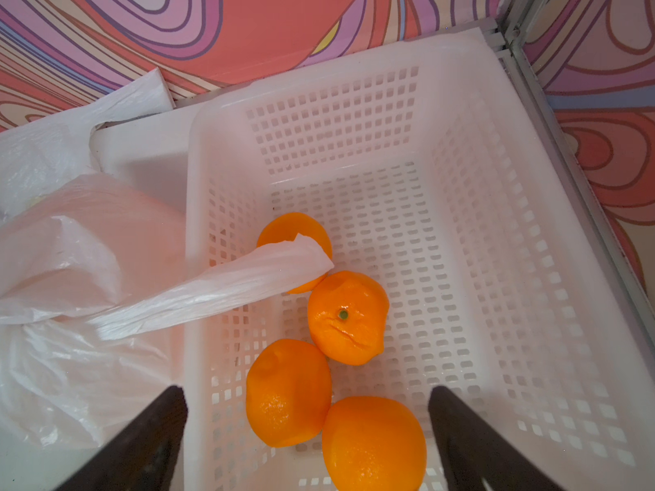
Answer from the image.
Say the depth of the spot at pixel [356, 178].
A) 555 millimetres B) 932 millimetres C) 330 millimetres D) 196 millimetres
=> C
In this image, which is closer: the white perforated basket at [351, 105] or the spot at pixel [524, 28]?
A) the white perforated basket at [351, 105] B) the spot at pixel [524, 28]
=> A
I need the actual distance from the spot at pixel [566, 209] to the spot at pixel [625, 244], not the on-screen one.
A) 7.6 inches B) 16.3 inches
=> A
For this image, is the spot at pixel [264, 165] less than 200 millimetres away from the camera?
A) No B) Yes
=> A
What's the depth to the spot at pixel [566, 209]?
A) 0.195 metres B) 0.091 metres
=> A
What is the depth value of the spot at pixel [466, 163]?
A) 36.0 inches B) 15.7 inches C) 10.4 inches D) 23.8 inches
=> C
